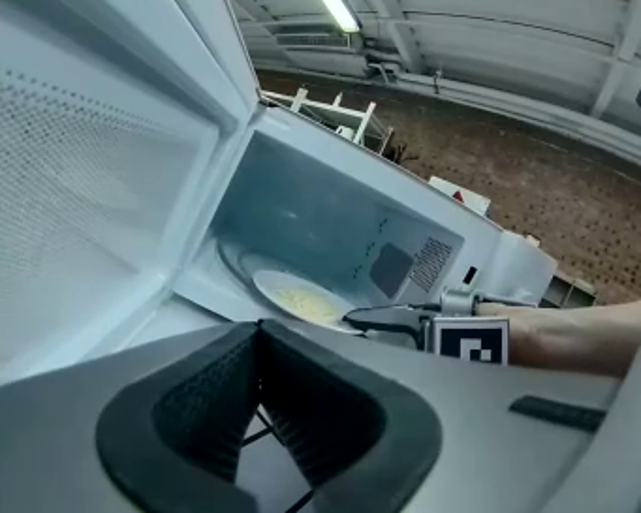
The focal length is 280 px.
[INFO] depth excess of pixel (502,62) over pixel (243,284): 1.926 meters
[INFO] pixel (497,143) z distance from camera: 2.666 meters
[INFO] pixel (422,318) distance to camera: 0.287 meters
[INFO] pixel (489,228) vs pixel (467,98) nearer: pixel (489,228)
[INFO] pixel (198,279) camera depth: 0.300 meters
